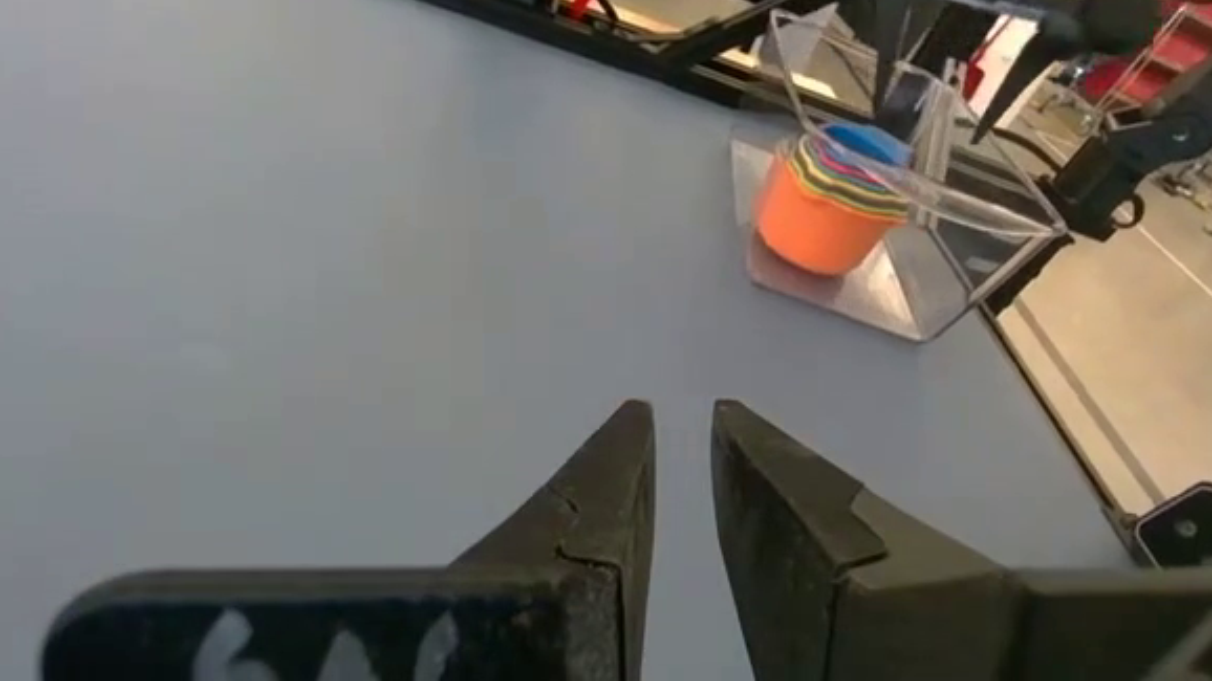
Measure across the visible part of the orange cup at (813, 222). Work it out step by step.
Real size ≈ 7.1 cm
Opposite edges: (761, 193), (867, 252)
Apparent size = √((867 − 761)² + (252 − 193)²) = 121 px
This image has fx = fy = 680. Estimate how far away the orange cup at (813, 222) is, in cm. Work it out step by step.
Distance = focal length × real size / apparent size = 680 × 7.1 / 121 = 39.9 cm
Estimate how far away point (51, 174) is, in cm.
27.1
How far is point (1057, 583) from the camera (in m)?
0.036
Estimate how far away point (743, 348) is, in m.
0.348
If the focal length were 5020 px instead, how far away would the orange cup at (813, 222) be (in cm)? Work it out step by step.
Distance = focal length × real size / apparent size = 5020 × 7.1 / 121 = 294.6 cm
